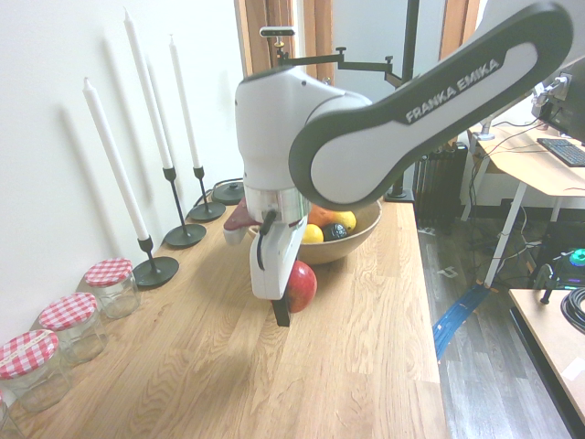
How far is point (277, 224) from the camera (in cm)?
46.0
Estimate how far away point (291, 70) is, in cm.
39.6
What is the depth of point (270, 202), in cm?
44.4
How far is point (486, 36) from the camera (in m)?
0.295
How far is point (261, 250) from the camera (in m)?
0.411
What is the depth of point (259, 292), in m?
0.442
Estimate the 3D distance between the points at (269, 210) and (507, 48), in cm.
28.6
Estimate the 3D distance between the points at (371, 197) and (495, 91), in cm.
13.4
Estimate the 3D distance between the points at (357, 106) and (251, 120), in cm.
11.7
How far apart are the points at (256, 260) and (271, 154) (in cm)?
12.4
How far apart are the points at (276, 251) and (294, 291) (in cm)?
19.7
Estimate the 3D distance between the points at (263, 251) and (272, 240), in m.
0.020
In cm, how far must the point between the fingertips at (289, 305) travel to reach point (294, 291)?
3.0
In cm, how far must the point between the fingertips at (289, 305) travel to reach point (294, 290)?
3.0
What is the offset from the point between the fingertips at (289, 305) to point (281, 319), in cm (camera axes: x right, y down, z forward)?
-1.1, 1.3, -3.3
